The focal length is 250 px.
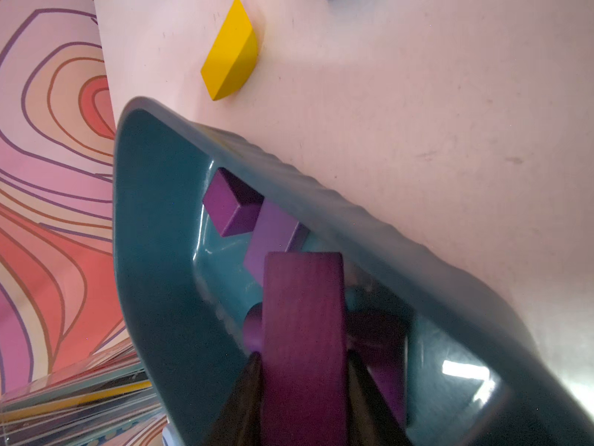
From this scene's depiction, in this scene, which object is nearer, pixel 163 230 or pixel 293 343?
pixel 293 343

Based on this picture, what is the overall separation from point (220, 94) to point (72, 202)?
329 millimetres

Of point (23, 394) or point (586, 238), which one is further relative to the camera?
point (23, 394)

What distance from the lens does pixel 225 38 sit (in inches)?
6.36

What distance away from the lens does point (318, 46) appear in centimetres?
13.6

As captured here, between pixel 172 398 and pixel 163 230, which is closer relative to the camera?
pixel 172 398

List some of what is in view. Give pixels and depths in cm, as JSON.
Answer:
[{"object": "binned bricks", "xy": [230, 210], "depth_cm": 15.8}, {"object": "purple brick", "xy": [303, 305], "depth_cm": 8.9}, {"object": "storage bin", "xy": [159, 239], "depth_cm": 21.4}]

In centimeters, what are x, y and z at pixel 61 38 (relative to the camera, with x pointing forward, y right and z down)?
(36.6, -34.0, -24.8)

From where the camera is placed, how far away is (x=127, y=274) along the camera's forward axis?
0.675 ft

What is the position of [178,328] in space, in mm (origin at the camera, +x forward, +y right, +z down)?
(207, -97, 81)

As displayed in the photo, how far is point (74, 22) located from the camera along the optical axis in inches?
14.94

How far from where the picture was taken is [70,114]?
368mm

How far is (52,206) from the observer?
34.8 cm

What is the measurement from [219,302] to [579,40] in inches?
9.83

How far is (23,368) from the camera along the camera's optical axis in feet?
1.034

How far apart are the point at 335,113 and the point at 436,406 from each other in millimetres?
145

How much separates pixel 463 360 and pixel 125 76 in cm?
41.5

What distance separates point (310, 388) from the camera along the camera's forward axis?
8.2 centimetres
